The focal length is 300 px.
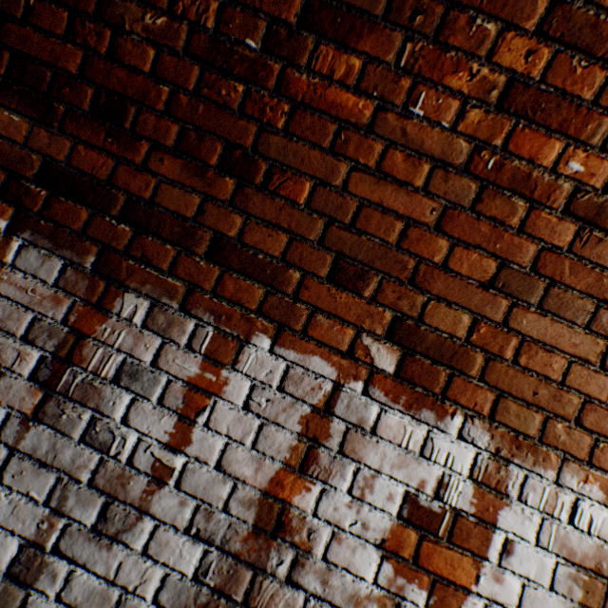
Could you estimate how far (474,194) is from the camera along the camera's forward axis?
0.92 m

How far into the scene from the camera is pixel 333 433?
918mm

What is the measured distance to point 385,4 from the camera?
854mm

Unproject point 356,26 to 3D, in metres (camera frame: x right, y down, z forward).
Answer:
(0.15, -0.80, 0.88)

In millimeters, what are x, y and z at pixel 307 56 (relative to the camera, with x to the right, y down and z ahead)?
(10, -744, 914)

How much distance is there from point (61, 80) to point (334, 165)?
37.4 inches

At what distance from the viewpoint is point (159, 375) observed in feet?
3.06

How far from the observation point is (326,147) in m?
0.95

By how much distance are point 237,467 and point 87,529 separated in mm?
440

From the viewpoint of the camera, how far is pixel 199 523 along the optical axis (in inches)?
34.2

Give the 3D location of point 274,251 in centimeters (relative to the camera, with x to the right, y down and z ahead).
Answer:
(-10, -17, 97)

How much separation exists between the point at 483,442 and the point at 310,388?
0.55 m

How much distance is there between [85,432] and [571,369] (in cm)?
148

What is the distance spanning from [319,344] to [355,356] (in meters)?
0.12

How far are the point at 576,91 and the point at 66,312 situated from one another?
1617 mm

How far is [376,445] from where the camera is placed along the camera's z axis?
3.01 feet

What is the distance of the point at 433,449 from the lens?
0.92 metres

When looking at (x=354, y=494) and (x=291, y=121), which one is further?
(x=291, y=121)

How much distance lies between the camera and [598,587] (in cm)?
87
